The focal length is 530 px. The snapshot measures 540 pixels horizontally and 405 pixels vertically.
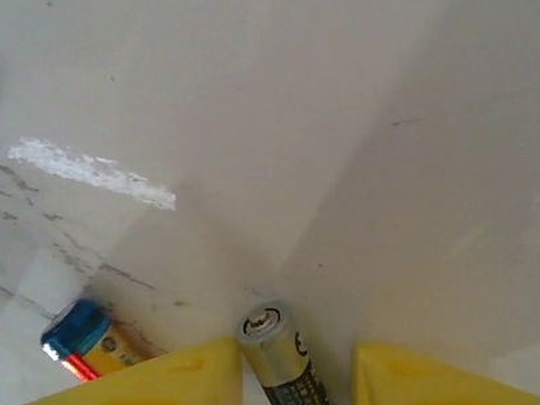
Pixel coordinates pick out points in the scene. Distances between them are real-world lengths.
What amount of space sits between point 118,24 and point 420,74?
4.3 centimetres

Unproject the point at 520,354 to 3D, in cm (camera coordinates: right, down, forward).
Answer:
(4.2, 2.5, 8.7)

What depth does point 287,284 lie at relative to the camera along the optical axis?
0.089 m

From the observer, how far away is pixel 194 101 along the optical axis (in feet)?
0.256

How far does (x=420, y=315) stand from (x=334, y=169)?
0.029m

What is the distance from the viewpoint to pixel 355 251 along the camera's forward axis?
3.32 inches

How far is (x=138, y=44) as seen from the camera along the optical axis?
7.6 centimetres

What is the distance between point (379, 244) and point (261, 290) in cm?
2.2

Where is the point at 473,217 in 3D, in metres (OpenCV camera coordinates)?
(0.031, 0.002, 0.078)

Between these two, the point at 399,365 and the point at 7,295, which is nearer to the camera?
the point at 399,365

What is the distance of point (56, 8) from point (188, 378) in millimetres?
56

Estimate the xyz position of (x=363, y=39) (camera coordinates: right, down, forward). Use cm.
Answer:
(1.3, -2.2, 7.0)

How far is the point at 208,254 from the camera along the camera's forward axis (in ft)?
0.293

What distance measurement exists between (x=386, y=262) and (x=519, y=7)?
42 millimetres

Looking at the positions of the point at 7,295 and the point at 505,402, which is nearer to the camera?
the point at 505,402

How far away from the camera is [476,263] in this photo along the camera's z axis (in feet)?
0.267

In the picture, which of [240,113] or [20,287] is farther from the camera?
[20,287]

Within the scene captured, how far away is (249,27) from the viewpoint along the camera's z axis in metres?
0.072

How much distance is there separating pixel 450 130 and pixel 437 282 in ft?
0.083

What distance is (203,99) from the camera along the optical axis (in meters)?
0.078

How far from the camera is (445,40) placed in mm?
68
